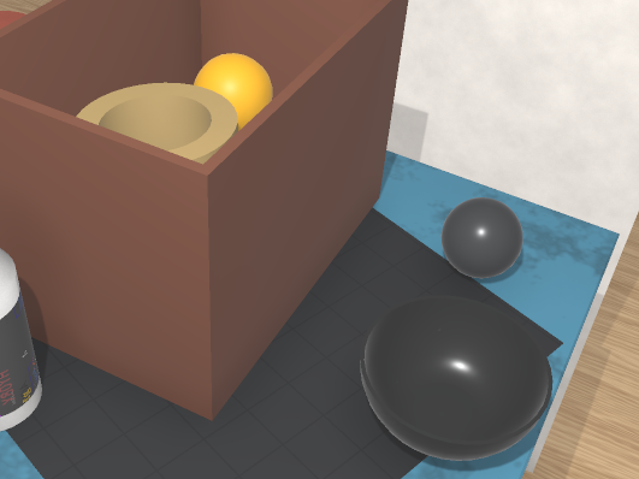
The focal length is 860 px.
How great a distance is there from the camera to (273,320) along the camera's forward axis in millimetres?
669

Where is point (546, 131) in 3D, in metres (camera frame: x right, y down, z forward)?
(0.278, -0.131, 1.048)

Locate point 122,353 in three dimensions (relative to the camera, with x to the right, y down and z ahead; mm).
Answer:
(-141, 81, 624)

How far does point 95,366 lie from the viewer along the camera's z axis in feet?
2.14

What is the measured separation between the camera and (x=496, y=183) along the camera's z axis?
3.696 feet

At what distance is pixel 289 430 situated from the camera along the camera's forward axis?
2.034 ft

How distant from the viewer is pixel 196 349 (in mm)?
579

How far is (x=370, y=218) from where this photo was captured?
805 millimetres

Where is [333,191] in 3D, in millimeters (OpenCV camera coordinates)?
(12, -38, 693)

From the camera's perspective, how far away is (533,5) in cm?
96.6

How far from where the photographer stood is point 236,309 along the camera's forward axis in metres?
0.59

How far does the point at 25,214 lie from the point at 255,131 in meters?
0.17

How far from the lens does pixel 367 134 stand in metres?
0.72
